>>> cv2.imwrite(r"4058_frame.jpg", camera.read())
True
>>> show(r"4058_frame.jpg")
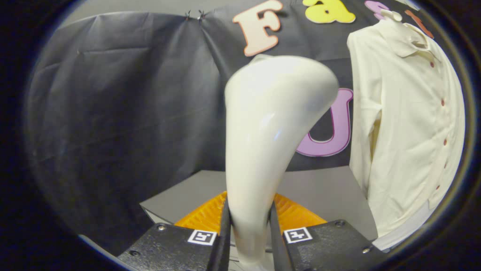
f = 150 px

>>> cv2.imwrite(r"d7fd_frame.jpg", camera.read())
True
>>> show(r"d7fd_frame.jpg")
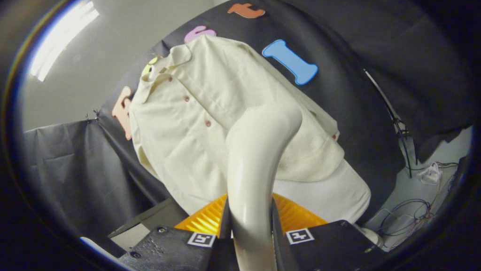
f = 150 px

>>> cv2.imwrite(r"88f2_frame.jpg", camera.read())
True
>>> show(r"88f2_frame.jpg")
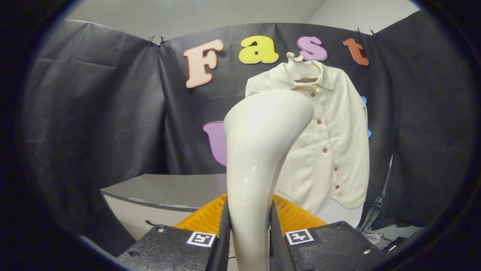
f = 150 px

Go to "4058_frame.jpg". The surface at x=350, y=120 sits 47.7cm from the camera.
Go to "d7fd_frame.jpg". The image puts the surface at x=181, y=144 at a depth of 34.6cm.
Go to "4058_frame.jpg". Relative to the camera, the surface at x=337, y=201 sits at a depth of 24.1cm.
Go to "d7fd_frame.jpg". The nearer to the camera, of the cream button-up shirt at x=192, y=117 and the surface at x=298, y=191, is the surface at x=298, y=191.
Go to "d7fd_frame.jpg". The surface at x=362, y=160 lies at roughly 53.6cm from the camera.
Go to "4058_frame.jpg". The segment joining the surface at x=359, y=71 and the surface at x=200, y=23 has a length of 90.1cm.
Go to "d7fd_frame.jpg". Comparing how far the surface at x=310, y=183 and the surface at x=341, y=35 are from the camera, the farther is the surface at x=341, y=35.
